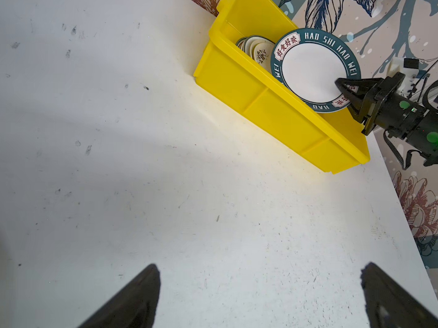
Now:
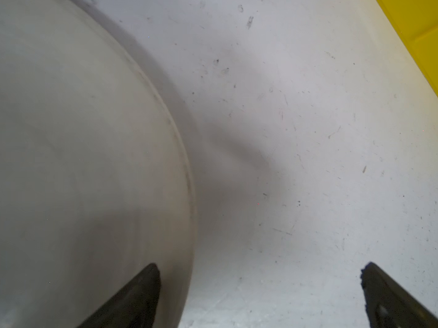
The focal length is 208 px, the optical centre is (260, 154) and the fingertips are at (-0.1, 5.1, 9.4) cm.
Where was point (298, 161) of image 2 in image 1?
[151, 236]
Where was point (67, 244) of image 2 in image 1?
out of view
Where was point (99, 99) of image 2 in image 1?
out of view
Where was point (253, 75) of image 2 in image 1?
[97, 188]
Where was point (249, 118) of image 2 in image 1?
[96, 222]
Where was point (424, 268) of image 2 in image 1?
[289, 271]
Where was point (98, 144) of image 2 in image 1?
out of view
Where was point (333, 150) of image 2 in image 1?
[184, 215]
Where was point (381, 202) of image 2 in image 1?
[238, 237]
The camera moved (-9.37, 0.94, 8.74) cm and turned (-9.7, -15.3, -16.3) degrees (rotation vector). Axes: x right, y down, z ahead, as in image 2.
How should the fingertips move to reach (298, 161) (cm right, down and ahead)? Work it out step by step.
In image 1: (151, 236)
Lens distortion: small
Without the rotation = (151, 236) rotated by (9.7, 15.3, 16.3) degrees = (206, 170)
Parallax in x = 206 - 298 = -92 px
Pixels from centre = 206 - 260 = -54 px
Depth = (focal length * move right - pixels from centre * move ahead) / parallax = (208 * (-9.37) - (-54) * 8.74) / (-92) = (-1948.96 - (-471.96)) / (-92) = -1477 / (-92) = 16.1 cm
Right of the camera ~ 3.0 cm
Down from the camera ~ 0.4 cm
From the fingertips = (right, down, depth) - fingertips = (3.0, 0.4, 16.1) - (-0.1, 5.1, 9.4) = (3.1, -4.7, 6.7) cm
Is that point where the fingertips would close? no
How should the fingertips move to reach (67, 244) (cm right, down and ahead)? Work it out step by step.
In image 1: out of view, so can't triangulate
Estimated depth ~ 9.2 cm
Right of the camera ~ -8.5 cm
Down from the camera ~ 3.7 cm
From the fingertips = (right, down, depth) - fingertips = (-8.5, 3.7, 9.2) - (-0.1, 5.1, 9.4) = (-8.4, -1.4, -0.2) cm
Is that point where the fingertips would close? no
